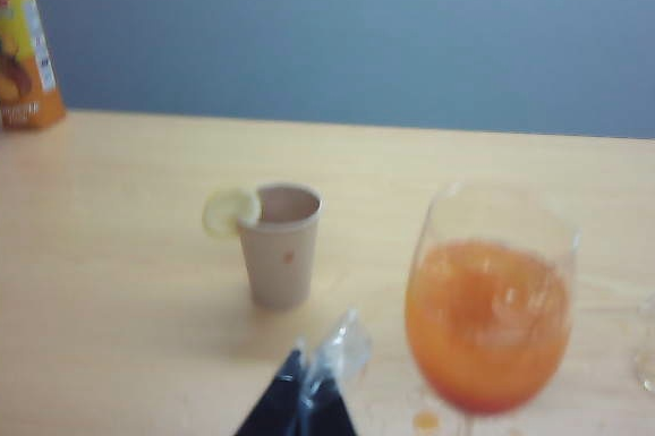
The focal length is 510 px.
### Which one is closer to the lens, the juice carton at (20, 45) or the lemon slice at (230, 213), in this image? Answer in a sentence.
Of the juice carton at (20, 45) and the lemon slice at (230, 213), the lower depth value goes to the lemon slice.

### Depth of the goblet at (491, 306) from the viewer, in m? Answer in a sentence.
The goblet at (491, 306) has a depth from the camera of 0.227 m.

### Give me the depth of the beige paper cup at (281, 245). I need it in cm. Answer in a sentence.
The camera is separated from the beige paper cup at (281, 245) by 41.6 cm.

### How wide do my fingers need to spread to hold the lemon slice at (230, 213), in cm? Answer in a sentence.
A grasp on the lemon slice at (230, 213) requires a jaw opening of about 4.6 cm.

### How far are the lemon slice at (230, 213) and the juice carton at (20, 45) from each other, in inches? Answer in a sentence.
The vector from the lemon slice at (230, 213) to the juice carton at (20, 45) has a length of 21.1 in.

